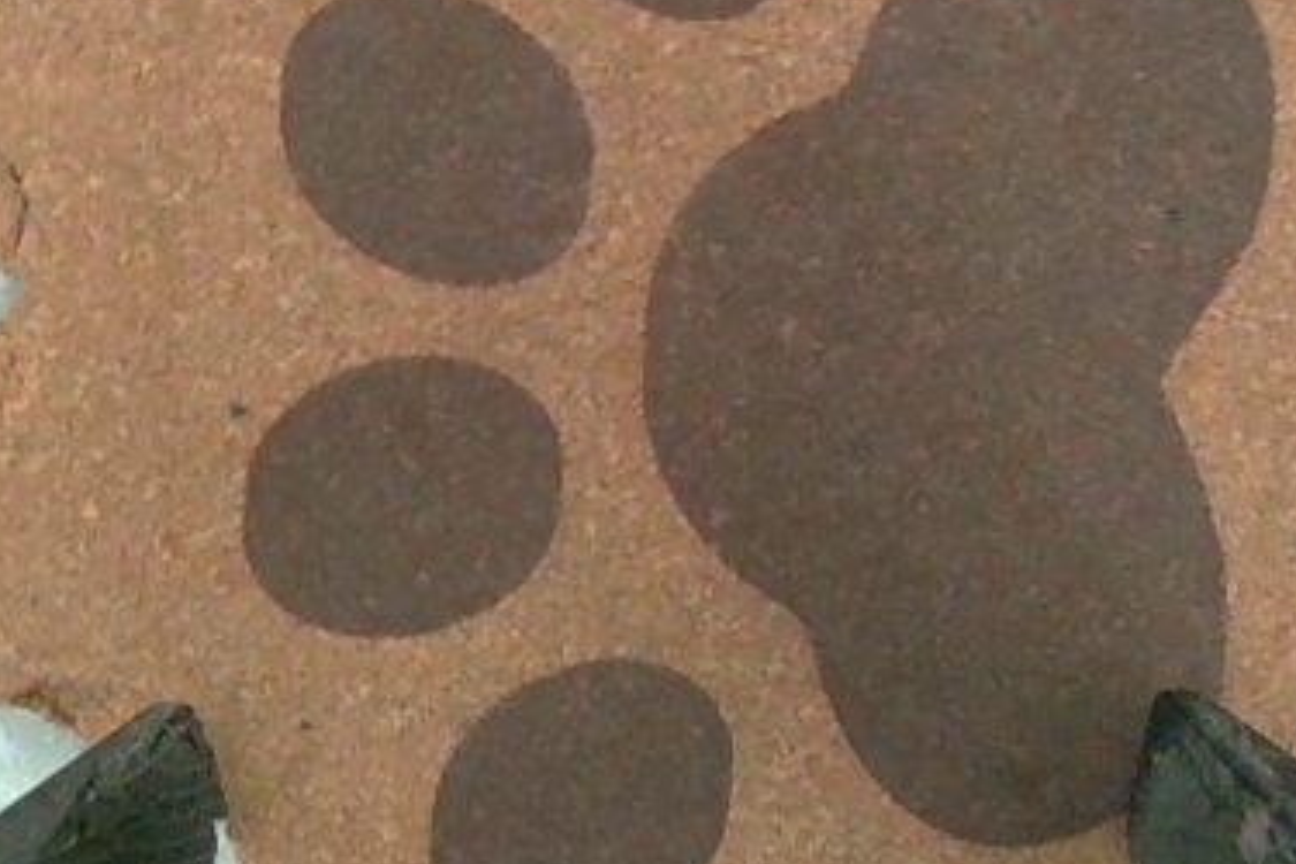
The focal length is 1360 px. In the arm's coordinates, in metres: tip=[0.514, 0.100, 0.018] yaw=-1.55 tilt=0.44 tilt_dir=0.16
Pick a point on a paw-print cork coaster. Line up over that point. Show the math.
Paw-print cork coaster: pixel (751, 260)
Going straight down, the gripper lands at: (677, 758)
Gap right in the image ~ 0.006 m
Gap up in the image ~ 0.036 m
Image right, in the arm's axes = (cos(yaw), sin(yaw)) = (cos(-1.55), sin(-1.55)) = (0.021, -1.000)
Image up, in the arm's axes = (-sin(yaw), cos(yaw)) = (1.000, 0.021)
Move = gap right * image right + gap up * image up = 0.006 * (0.021, -1.000) + 0.036 * (1.000, 0.021) = (0.036, -0.005) m
New position = tip + move = (0.514, 0.100) + (0.036, -0.005) = (0.550, 0.095) m
Length of the move = sqrt(0.036**2 + (-0.005)**2) = 0.036 m
Lined up to begin with (within 0.02 m)? 0.036 >= 0.02, so no
